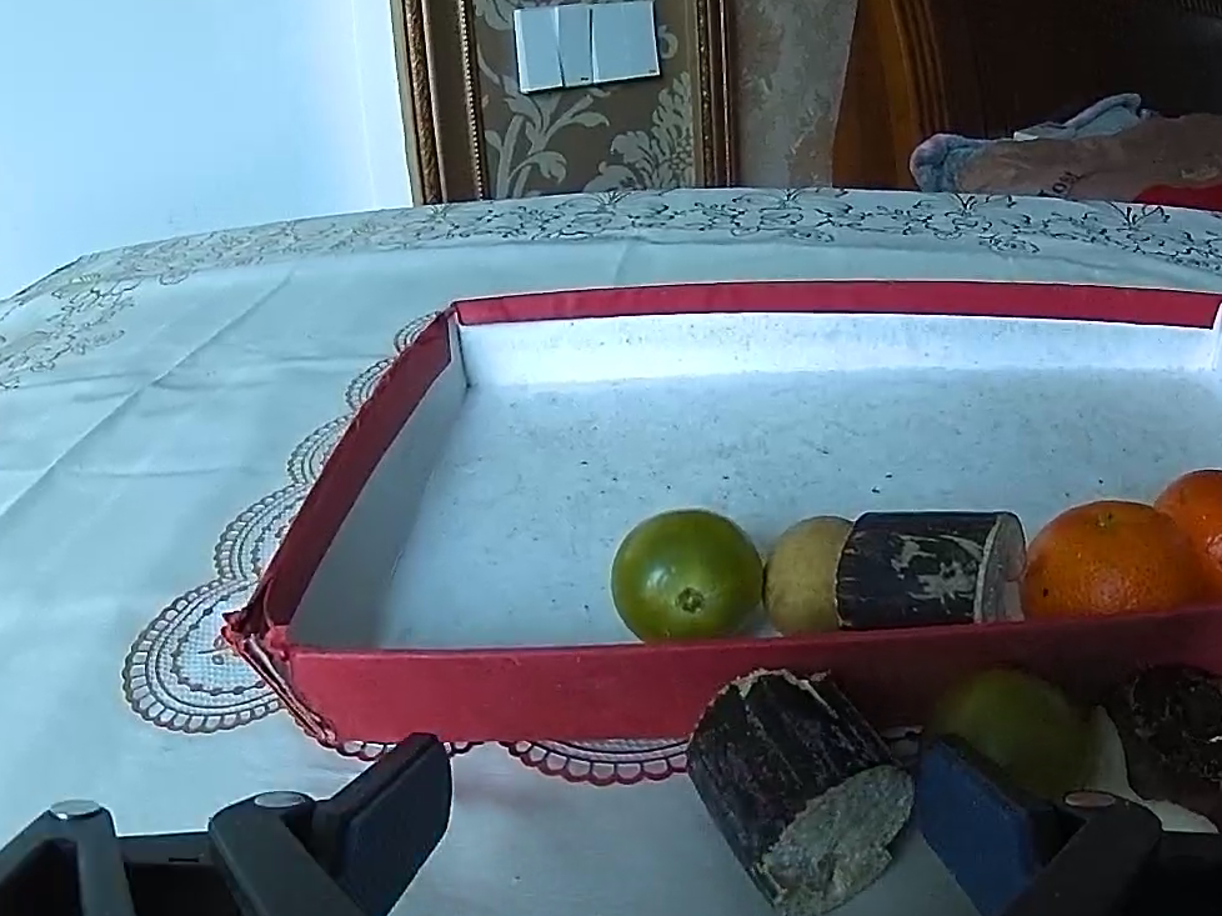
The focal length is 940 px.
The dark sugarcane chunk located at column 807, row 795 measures 30 mm across.
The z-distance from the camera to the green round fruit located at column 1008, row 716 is 162 mm.
